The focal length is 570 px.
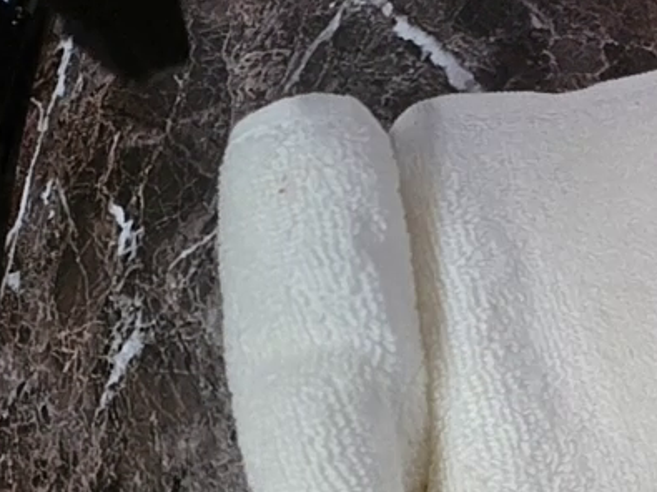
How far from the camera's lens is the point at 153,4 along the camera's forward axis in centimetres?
7.6

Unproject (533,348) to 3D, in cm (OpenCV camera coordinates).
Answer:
(3.3, 1.6, 8.8)

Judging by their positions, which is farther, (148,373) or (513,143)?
(148,373)

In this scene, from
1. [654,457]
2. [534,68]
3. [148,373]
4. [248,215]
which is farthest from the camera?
[148,373]

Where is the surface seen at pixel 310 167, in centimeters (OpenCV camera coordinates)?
(-0.3, -1.3, 9.3)

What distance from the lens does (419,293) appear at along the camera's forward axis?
0.095 meters

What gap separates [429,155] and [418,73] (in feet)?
0.149

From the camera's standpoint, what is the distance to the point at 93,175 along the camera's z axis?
21.3 cm

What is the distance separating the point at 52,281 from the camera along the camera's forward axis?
199mm

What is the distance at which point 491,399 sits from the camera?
0.274 feet

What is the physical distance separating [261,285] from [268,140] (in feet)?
0.087

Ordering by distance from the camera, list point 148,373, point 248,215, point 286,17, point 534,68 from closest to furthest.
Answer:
1. point 248,215
2. point 534,68
3. point 148,373
4. point 286,17

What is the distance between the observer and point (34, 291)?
0.204 m

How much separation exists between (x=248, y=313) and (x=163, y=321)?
78mm

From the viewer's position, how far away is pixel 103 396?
6.30 inches

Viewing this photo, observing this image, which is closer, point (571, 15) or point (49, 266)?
point (571, 15)

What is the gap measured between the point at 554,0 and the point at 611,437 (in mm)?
113

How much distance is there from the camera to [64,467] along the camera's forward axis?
0.158m

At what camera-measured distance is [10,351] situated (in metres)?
0.198

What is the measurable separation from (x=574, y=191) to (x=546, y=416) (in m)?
0.044

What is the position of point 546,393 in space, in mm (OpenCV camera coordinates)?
(35, 23, 84)

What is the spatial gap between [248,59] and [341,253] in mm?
126

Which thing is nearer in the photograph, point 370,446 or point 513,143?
point 370,446
